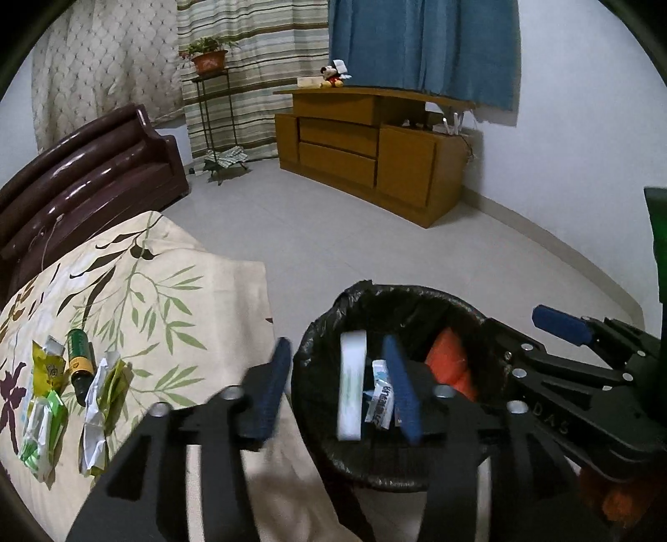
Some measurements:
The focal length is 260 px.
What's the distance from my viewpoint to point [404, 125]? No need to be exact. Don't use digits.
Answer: one hundred twelve centimetres
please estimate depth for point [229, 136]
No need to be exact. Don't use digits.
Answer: one hundred eighty-seven centimetres
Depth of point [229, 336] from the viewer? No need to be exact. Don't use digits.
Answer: sixteen centimetres
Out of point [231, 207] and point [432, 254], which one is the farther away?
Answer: point [231, 207]
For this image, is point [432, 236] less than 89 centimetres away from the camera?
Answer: no
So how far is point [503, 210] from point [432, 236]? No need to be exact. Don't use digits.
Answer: sixty-two centimetres
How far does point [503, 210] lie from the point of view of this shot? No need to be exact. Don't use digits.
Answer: one hundred thirty-six centimetres
